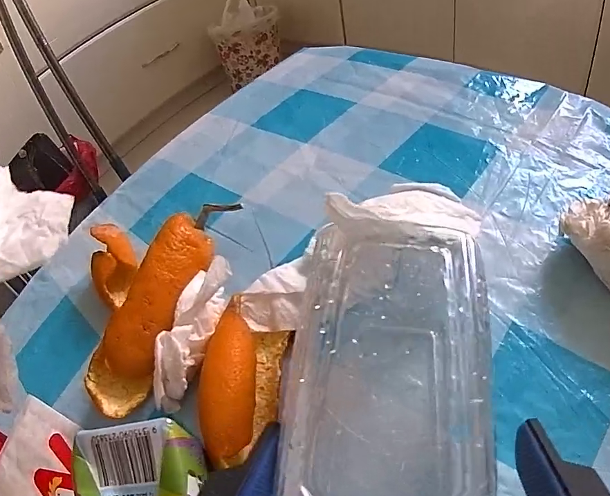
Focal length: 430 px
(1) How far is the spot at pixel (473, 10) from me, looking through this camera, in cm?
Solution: It's roughly 91.2 centimeters from the lens.
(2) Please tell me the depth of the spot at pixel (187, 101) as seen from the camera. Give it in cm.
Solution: The spot at pixel (187, 101) sits about 135.8 centimeters away.
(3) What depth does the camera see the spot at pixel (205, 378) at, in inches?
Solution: The camera is 5.8 inches from the spot at pixel (205, 378).
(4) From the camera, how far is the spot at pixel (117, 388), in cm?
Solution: Roughly 16.9 centimeters.
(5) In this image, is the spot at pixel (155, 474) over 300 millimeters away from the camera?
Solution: Nope
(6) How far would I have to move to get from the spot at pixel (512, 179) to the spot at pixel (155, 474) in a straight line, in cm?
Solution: My estimate is 22.0 centimeters.
